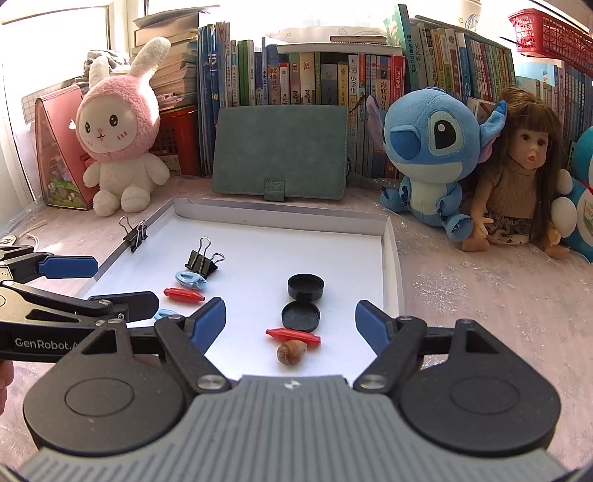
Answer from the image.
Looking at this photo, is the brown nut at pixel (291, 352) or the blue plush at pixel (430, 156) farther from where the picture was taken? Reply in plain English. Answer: Checking the brown nut at pixel (291, 352) against the blue plush at pixel (430, 156), the farther from the camera turns out to be the blue plush.
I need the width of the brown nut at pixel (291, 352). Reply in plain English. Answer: Edge to edge, the brown nut at pixel (291, 352) spans 2.0 cm.
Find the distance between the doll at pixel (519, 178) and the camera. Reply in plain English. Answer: The camera depth at the doll at pixel (519, 178) is 28.9 cm.
